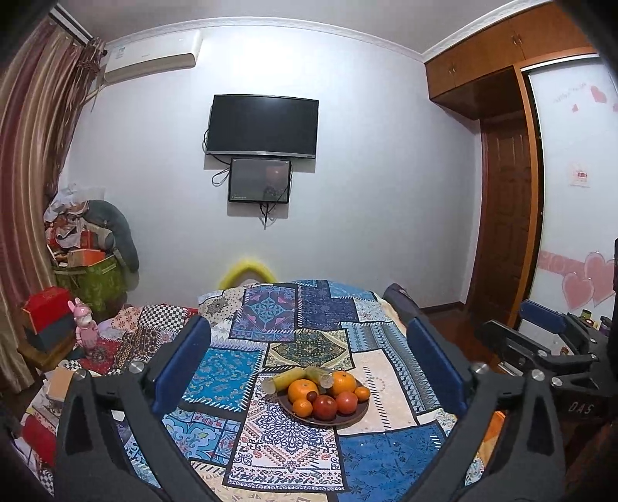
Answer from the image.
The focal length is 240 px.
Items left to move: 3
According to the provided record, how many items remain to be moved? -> 3 items
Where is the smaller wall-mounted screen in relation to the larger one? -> The smaller screen is directly below the larger one.
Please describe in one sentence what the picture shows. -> The picture shows a room with a plate of fruit on a patchwork-covered surface, two screens mounted on a pale wall, and robotic gripper parts in the foreground.
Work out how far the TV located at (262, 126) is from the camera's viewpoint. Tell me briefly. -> The camera is 138 centimetres from the TV located at (262, 126).
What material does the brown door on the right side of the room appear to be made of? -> The brown door appears to be made of wood.
